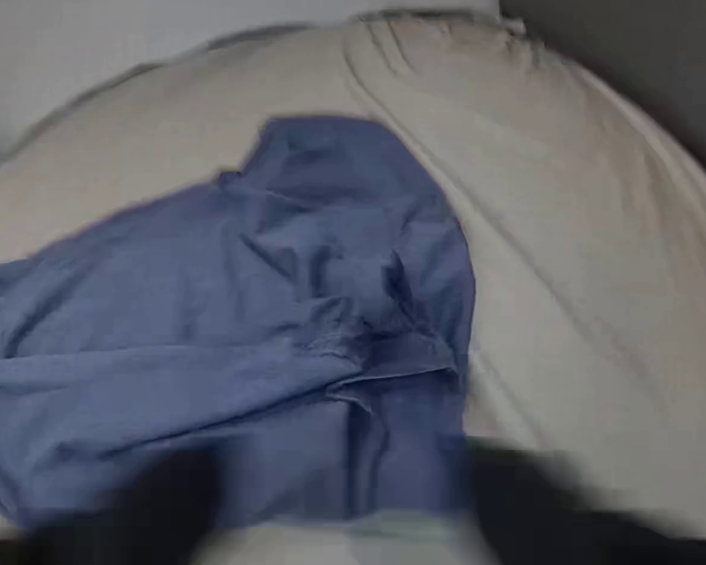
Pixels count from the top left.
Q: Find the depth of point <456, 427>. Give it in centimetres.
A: 17.7 centimetres
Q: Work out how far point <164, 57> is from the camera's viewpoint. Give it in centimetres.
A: 86.8 centimetres
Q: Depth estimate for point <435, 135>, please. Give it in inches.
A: 13.4 inches
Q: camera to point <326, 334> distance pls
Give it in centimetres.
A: 21.4 centimetres
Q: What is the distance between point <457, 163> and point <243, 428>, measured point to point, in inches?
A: 11.5 inches
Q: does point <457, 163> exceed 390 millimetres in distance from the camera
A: no
